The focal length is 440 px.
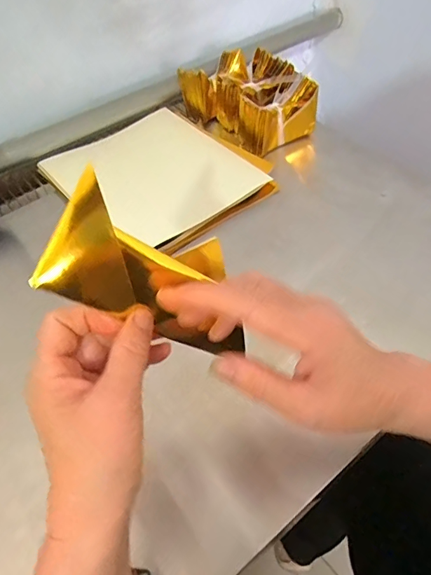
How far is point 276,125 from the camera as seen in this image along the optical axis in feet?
1.962

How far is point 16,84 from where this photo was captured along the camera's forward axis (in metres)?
0.604

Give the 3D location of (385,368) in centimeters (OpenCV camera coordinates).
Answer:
(10.0, 4.8, 25.8)

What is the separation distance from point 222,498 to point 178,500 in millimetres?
48

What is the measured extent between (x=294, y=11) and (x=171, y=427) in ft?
2.612

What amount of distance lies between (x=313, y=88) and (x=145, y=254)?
0.433m

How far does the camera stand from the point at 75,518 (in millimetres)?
227

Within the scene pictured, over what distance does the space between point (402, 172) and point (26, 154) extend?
51.6 centimetres

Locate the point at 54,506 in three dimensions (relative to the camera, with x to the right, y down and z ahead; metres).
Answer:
(-0.085, 0.115, 0.230)

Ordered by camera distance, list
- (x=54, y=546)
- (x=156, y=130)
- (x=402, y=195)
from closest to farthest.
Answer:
(x=54, y=546) → (x=402, y=195) → (x=156, y=130)

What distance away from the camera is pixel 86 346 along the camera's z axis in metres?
0.274

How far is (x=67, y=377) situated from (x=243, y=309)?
10.7cm

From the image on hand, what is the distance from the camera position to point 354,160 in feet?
1.978

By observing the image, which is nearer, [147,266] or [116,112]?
[147,266]

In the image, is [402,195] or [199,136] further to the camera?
[199,136]

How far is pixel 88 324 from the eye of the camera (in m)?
0.268

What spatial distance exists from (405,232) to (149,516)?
1.374ft

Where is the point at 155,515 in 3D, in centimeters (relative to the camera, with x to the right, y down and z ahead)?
(-6.3, 23.9, 45.8)

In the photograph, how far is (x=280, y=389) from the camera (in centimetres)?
24.6

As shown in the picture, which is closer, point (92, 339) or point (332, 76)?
point (92, 339)

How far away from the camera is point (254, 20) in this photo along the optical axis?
2.846ft

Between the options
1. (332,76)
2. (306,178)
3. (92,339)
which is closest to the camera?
(92,339)

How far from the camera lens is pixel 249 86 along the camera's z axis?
2.064 ft
